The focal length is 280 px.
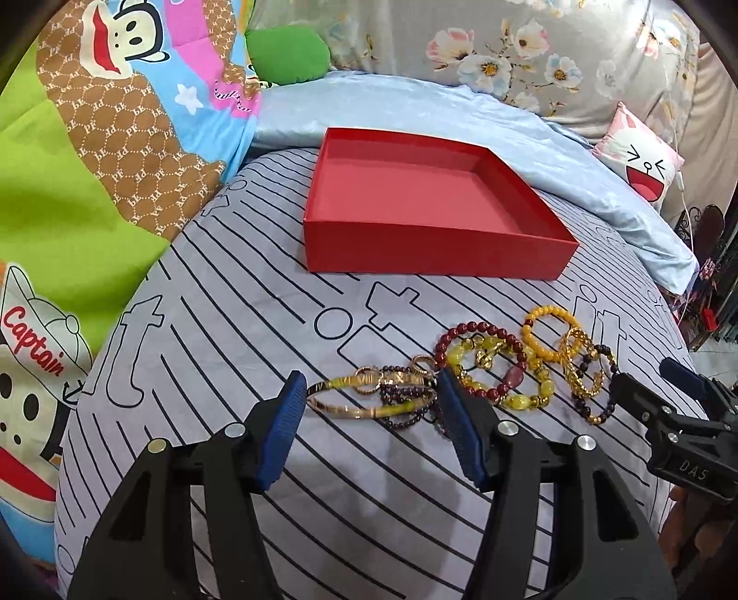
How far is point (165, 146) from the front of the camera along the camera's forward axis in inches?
10.33

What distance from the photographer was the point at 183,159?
0.292 metres

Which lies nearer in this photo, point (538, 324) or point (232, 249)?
point (538, 324)

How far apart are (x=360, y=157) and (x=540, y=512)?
43.5 cm

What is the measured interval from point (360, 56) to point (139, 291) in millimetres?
1133

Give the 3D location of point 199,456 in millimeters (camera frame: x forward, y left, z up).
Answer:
(60, 47, -44)

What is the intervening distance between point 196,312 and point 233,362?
2.16 inches

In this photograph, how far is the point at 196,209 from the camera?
0.916ft

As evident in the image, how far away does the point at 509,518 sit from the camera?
4.1 centimetres

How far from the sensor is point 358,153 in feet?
1.196

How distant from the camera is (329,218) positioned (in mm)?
267

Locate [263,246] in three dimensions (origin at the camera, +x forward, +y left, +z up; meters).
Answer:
(0.234, 0.093, 0.047)

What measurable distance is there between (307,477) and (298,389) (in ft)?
0.206

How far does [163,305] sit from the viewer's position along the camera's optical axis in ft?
0.593

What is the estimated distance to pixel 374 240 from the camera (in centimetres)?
19.7

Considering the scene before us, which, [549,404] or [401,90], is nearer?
[549,404]

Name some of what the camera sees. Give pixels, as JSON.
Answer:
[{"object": "gold bangle", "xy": [360, 406]}, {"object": "empty red box", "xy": [429, 222]}, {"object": "colourful cartoon blanket", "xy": [92, 162]}, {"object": "dark purple bead bracelet", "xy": [406, 416]}, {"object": "red bead bracelet", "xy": [480, 360]}]

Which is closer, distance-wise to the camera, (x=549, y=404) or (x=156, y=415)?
(x=156, y=415)
